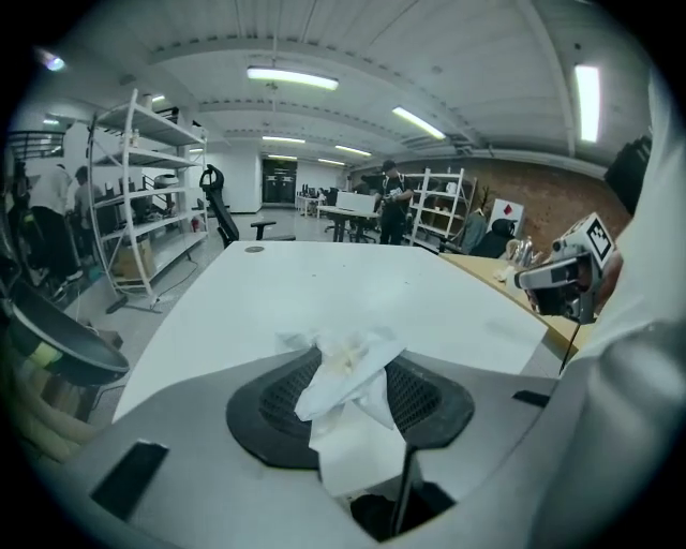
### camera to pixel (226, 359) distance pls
Around 14.3cm.

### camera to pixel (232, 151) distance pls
Around 404.3cm.

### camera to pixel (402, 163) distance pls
Around 486.3cm.

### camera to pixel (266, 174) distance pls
Around 548.2cm.

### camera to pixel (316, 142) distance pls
Around 434.9cm.

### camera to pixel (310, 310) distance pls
Around 24.3cm.

